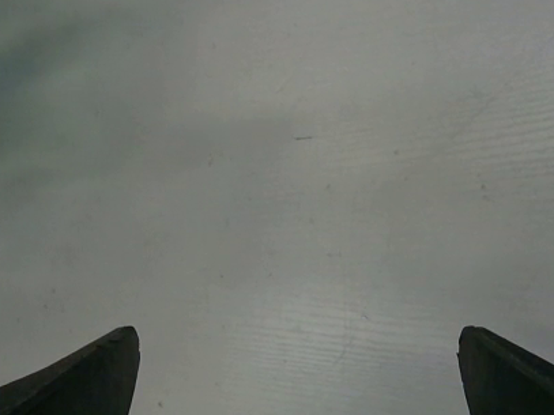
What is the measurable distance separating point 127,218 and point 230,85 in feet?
0.37

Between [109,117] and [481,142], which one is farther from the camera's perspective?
[109,117]

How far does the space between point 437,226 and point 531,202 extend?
0.139ft

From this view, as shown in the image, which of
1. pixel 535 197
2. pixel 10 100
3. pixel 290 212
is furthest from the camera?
pixel 10 100

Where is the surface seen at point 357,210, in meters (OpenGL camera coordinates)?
(0.040, -0.002, -0.269)

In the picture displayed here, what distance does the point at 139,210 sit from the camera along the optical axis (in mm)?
346

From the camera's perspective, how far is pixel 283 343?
0.29 m

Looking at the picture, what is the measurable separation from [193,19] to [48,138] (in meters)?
0.15

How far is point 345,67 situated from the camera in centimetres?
27.4

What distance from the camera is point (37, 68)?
40.1 cm

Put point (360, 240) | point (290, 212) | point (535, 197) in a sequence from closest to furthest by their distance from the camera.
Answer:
1. point (535, 197)
2. point (360, 240)
3. point (290, 212)

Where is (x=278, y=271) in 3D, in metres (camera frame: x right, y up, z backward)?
(0.001, -0.035, -0.293)

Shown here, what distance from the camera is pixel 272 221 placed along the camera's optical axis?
0.29m

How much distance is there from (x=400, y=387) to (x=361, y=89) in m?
0.15

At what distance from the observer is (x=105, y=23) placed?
14.29 inches

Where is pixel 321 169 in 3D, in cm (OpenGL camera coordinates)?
(2.3, 1.9, -28.0)

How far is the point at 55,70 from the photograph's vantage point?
391mm

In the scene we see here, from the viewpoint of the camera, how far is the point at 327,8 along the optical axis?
280 millimetres

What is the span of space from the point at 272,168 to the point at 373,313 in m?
0.10

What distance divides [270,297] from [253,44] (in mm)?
139

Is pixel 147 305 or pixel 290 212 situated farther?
pixel 147 305

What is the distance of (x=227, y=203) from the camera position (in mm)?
311

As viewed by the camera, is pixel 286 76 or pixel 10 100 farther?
pixel 10 100
